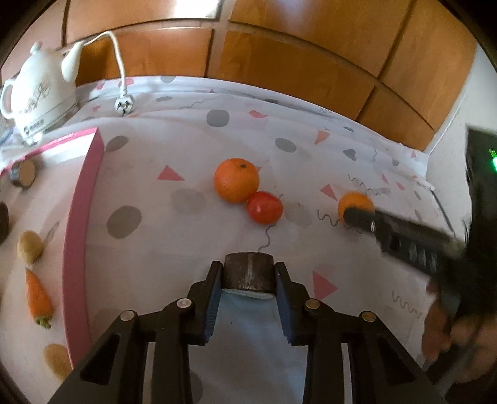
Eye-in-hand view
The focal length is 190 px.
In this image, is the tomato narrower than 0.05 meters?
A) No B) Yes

B)

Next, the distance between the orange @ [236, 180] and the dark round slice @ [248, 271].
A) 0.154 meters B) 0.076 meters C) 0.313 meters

B)

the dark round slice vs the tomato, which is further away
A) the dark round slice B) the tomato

B)

